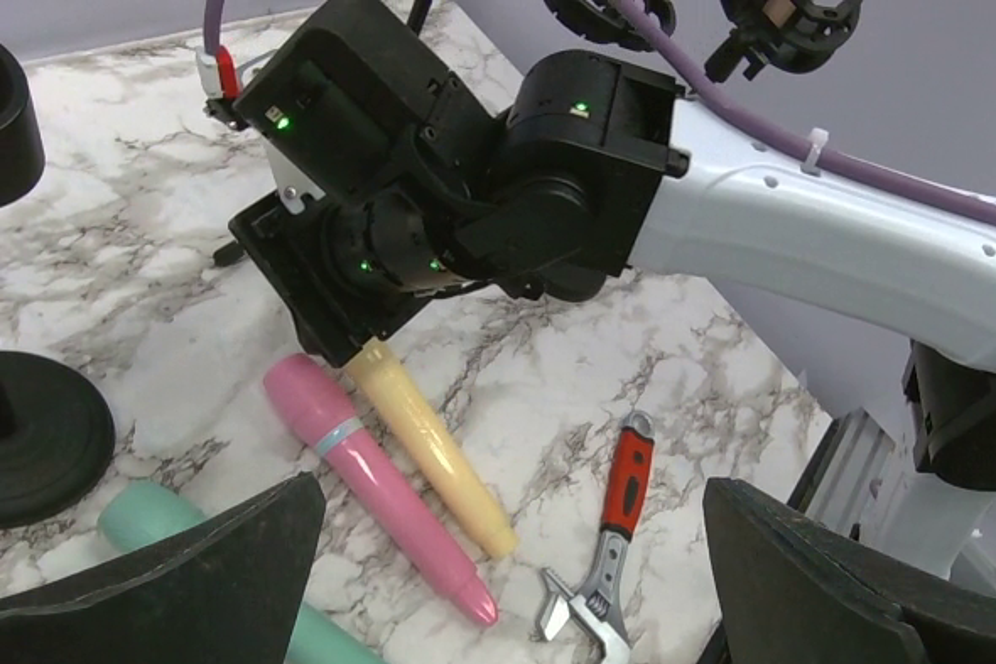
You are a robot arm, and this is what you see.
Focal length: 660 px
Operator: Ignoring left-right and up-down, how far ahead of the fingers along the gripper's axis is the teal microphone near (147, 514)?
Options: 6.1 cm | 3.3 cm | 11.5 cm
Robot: 11.5 cm
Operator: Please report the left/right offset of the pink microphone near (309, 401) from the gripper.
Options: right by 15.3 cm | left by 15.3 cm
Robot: left by 15.3 cm
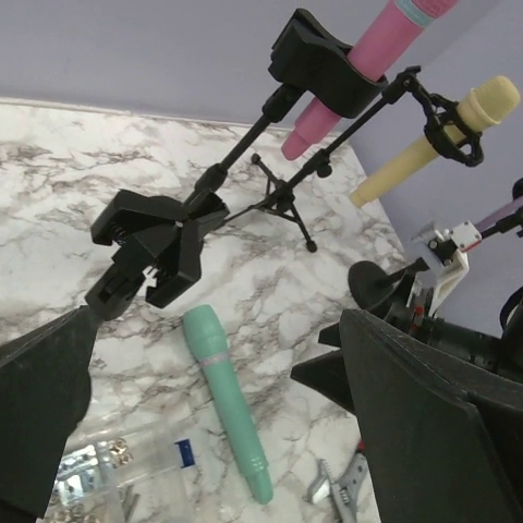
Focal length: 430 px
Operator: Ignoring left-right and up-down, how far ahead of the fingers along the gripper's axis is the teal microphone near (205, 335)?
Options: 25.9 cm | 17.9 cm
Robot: 17.9 cm
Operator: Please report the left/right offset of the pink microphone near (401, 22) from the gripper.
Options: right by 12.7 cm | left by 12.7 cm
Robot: right by 12.7 cm
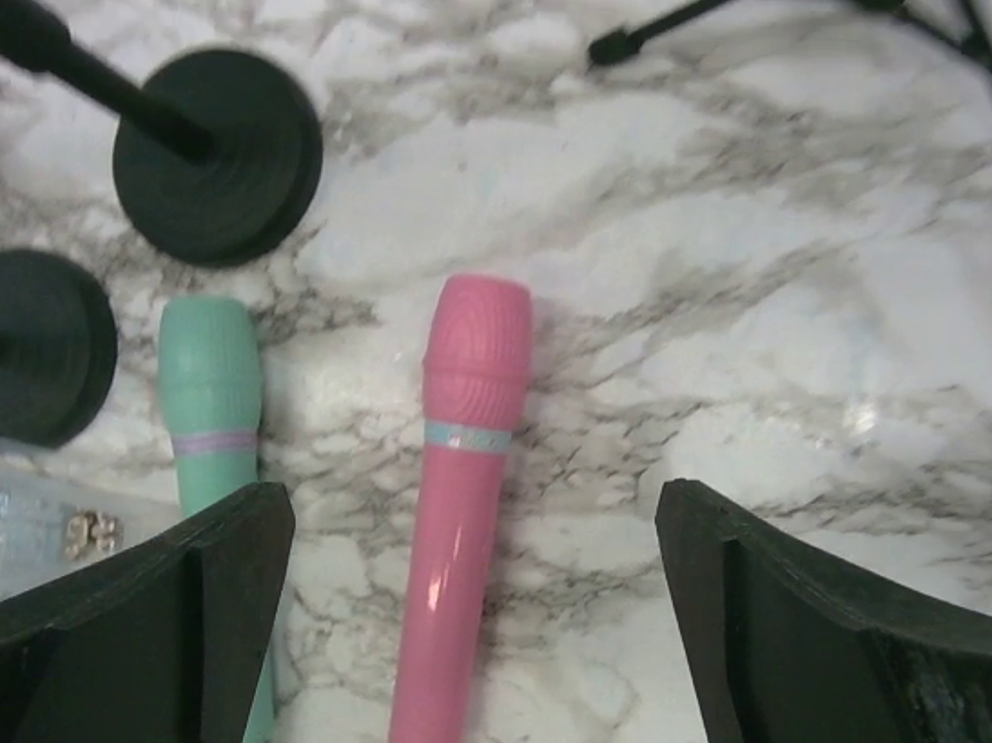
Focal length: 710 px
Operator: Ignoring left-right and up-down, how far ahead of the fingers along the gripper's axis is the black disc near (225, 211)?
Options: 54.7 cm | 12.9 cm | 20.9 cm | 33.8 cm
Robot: 20.9 cm
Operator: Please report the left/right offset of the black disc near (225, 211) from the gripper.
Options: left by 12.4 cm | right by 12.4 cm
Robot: left by 12.4 cm
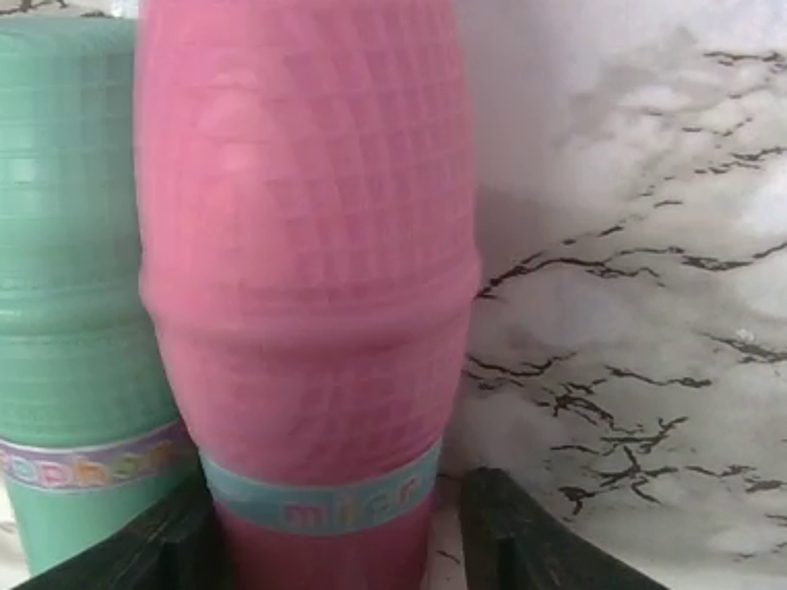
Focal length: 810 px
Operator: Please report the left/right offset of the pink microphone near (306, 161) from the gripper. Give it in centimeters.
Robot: Left by 0.2 cm.
